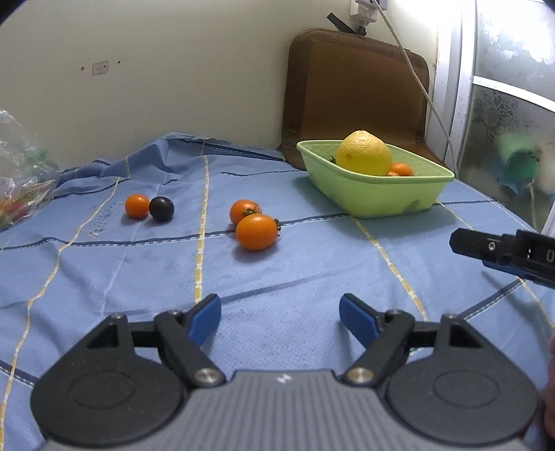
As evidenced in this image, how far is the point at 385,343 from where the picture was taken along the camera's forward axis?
0.075 metres

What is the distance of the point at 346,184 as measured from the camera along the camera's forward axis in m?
0.249

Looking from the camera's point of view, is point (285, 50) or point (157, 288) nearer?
point (157, 288)

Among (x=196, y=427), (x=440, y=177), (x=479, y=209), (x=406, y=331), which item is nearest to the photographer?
(x=196, y=427)

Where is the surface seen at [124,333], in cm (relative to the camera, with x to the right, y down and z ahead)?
(-5.6, 3.3, 7.3)

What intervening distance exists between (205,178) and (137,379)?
33.9 centimetres

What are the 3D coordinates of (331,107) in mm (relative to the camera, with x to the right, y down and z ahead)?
(96, -261, 463)

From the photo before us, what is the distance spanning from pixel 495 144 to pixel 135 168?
782mm

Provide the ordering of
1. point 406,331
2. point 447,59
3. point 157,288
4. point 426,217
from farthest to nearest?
1. point 447,59
2. point 426,217
3. point 157,288
4. point 406,331

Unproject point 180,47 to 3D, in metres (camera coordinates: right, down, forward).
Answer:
(-0.183, -0.337, 0.335)

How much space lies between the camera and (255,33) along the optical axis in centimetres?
35.8

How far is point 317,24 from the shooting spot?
37.3cm

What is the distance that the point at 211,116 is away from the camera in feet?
1.412

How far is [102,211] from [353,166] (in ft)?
1.033

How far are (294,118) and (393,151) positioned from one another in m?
0.202

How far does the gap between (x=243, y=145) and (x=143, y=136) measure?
0.199 metres

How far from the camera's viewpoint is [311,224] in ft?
0.853

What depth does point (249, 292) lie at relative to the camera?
0.178 meters

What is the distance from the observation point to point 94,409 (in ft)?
0.122

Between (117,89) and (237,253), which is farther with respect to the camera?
(117,89)

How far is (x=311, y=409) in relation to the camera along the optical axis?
0.155 ft

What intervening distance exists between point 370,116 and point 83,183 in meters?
0.587
